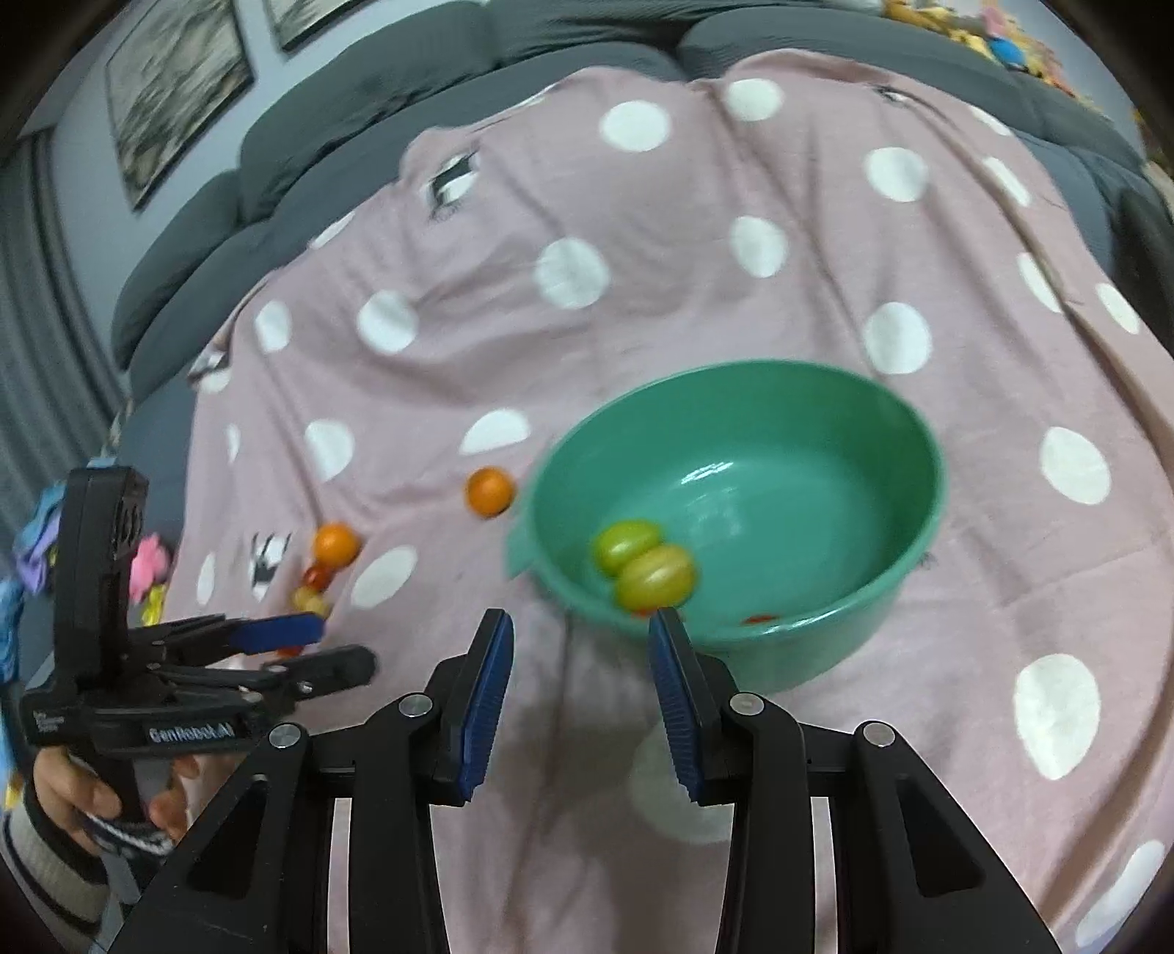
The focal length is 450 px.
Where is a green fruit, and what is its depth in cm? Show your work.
Location: (624, 544)
Endpoints: (596, 564), (651, 523)
Size in pixels = √((651 − 596)² + (564 − 523)²) = 69 px
True size ≈ 3.9 cm
Distance = focal length × true size / size in pixels = 450 × 3.9 / 69 = 25.4 cm
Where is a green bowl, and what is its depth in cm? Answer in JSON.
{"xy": [866, 412], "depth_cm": 21.2}
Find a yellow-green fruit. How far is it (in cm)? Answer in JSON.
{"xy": [657, 577], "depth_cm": 22.2}
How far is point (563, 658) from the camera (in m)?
0.21
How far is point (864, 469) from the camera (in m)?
0.23
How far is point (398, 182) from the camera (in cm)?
38.4
